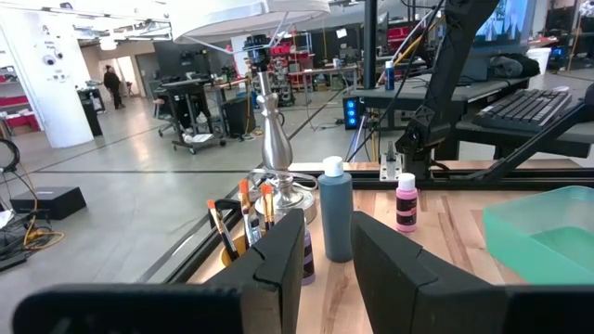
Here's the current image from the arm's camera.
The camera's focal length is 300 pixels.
Would a 4.1 in slot accommodate the blue bottle @ x=335, y=180 widthwise?
Yes

In this picture, how far from the camera is the blue bottle @ x=335, y=180?
The depth is 16.7 in.

Estimate, in the real 3D scene, the distance from the blue bottle @ x=335, y=180 to the brush @ x=227, y=241.
It's about 6.6 in.

